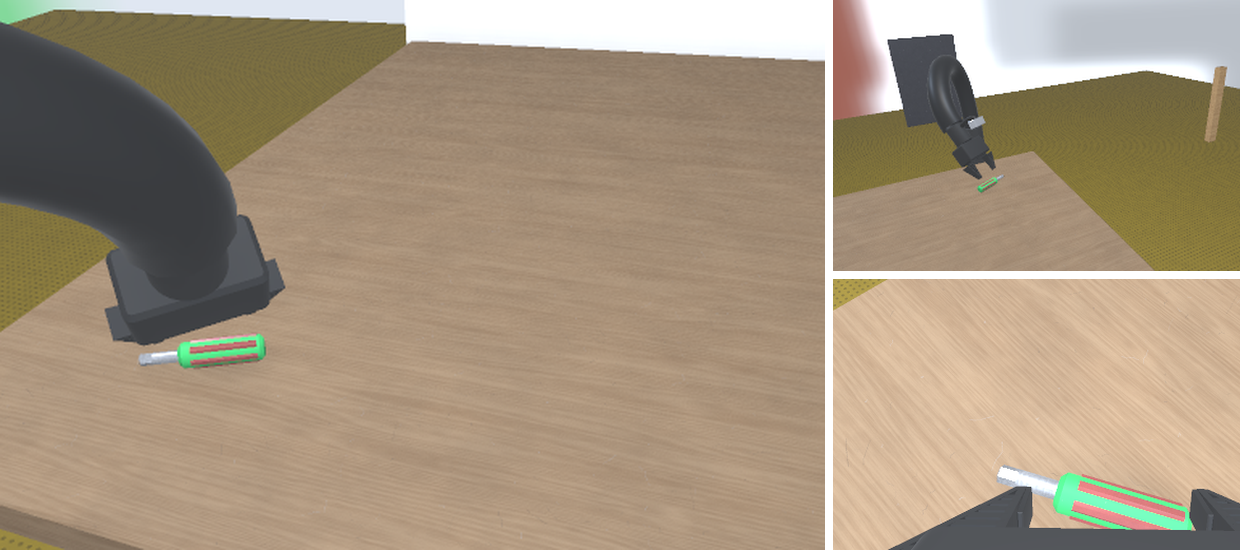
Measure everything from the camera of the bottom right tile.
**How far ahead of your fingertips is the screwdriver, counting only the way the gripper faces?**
0.020 m from the fingertips.

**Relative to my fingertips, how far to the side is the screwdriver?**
Around 0.003 m to the left.

